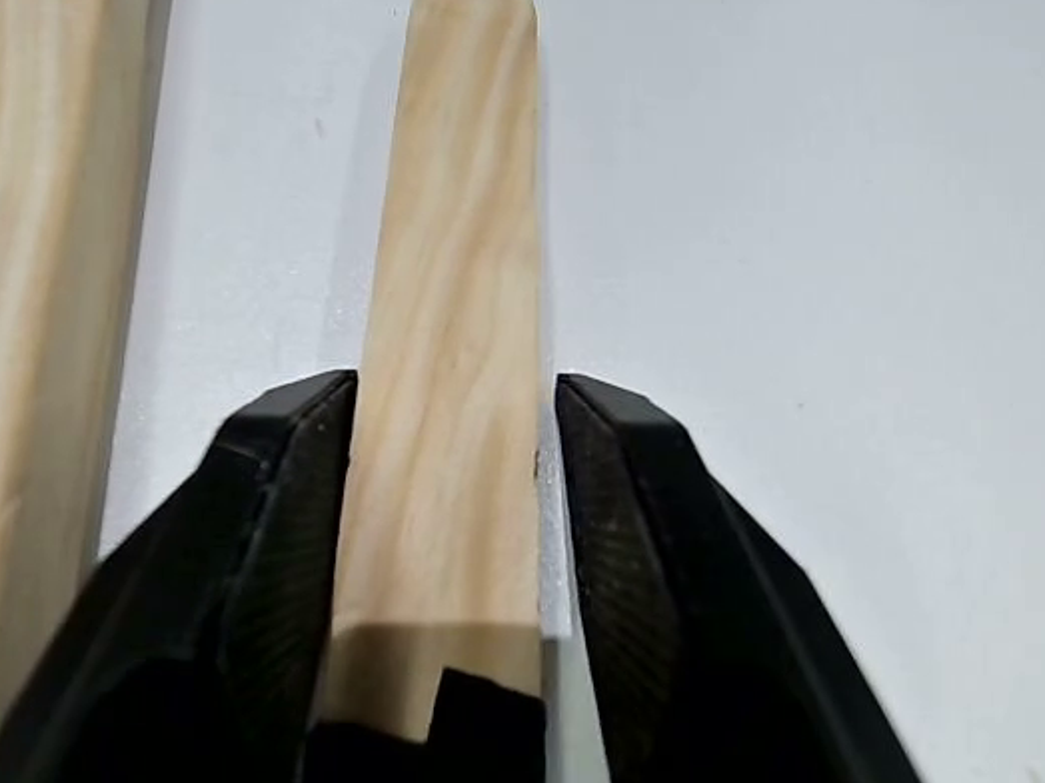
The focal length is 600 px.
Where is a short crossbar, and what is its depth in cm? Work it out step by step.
Location: (450, 330)
Edges: (365, 353), (541, 375)
Size in the image = √((541 − 365)² + (375 − 353)²) = 177 px
Real size ≈ 2.7 cm
Depth = focal length × real size / size in the image = 600 × 2.7 / 177 = 9.2 cm
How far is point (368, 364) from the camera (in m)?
0.09
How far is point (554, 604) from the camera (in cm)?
9.1
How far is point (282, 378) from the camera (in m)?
0.10
